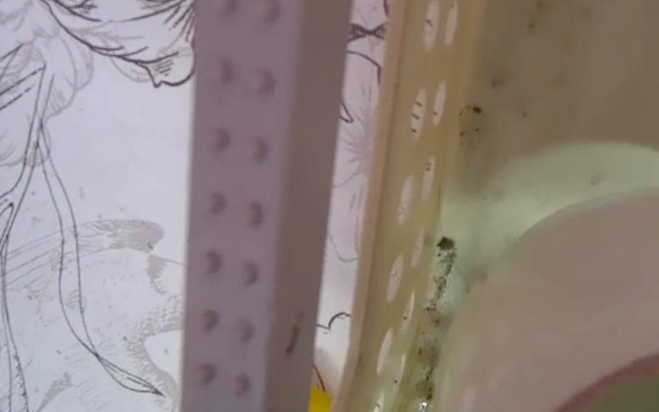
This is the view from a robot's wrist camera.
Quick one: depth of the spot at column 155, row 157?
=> 0.165m
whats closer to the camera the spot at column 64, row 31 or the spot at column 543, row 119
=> The spot at column 543, row 119
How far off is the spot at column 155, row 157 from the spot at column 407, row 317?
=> 0.082m
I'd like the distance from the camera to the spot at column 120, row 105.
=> 0.164m
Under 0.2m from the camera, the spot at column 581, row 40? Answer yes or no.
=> Yes
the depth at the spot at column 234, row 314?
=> 0.065m
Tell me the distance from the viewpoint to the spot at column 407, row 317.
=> 0.123m
